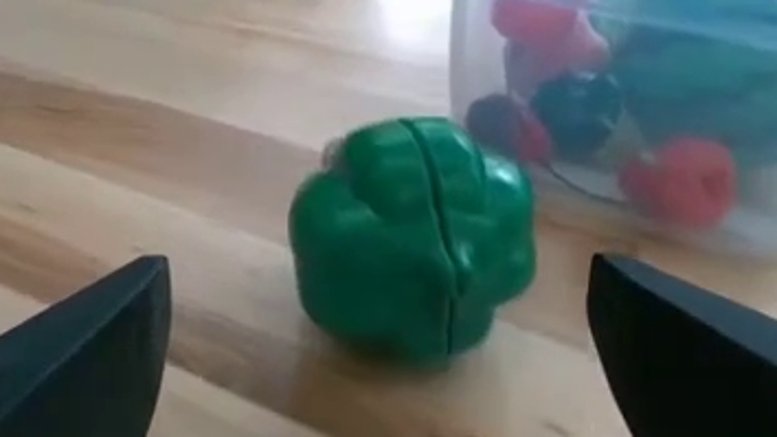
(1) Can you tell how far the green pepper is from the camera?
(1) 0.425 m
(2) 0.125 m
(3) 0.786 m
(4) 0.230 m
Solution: 2
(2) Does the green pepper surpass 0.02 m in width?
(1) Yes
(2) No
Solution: 1
